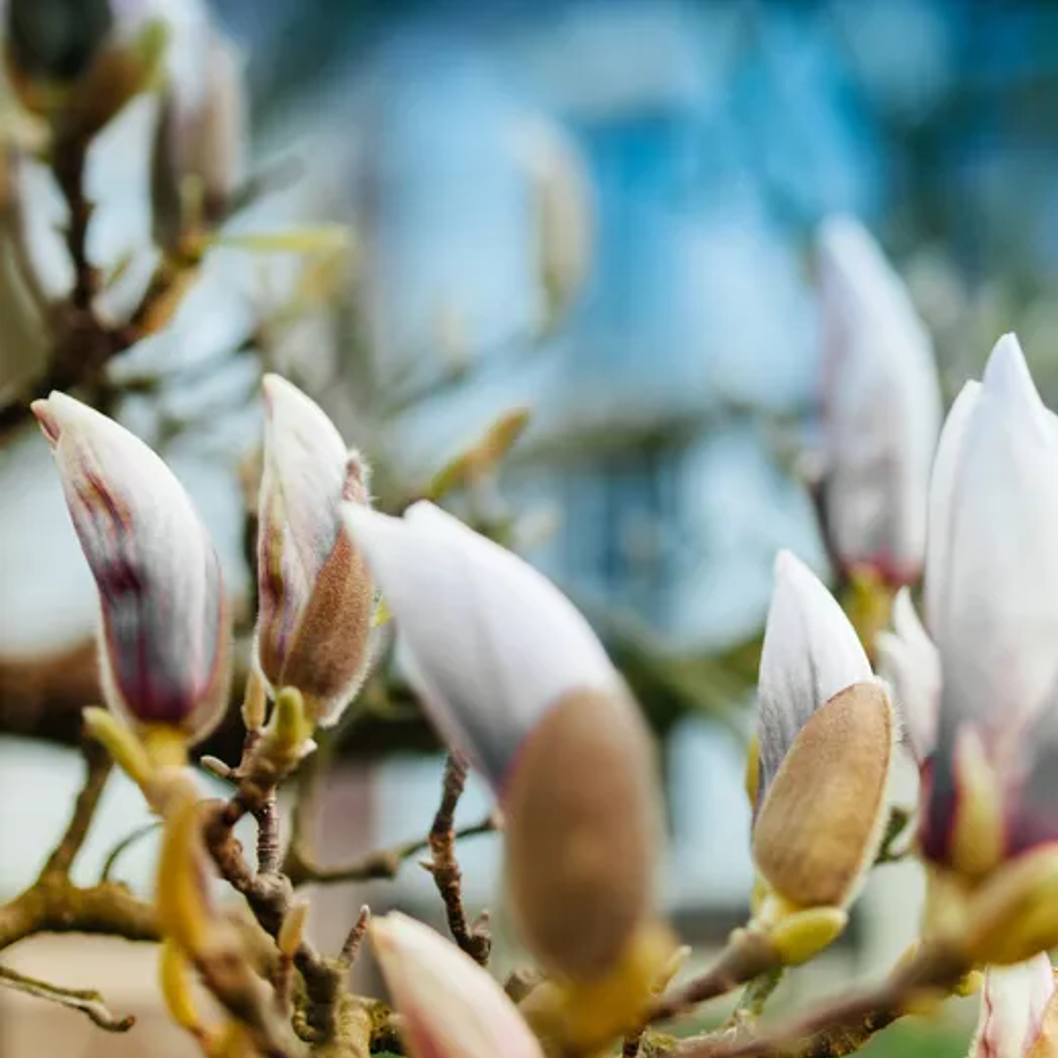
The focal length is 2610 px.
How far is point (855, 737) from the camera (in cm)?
36.8
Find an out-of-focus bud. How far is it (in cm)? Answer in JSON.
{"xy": [1016, 666], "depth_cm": 35.1}
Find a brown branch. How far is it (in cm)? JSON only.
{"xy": [804, 1028], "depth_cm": 33.5}
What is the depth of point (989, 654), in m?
0.353
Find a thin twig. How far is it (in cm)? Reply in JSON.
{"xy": [452, 869], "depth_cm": 41.6}
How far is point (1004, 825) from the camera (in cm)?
35.0
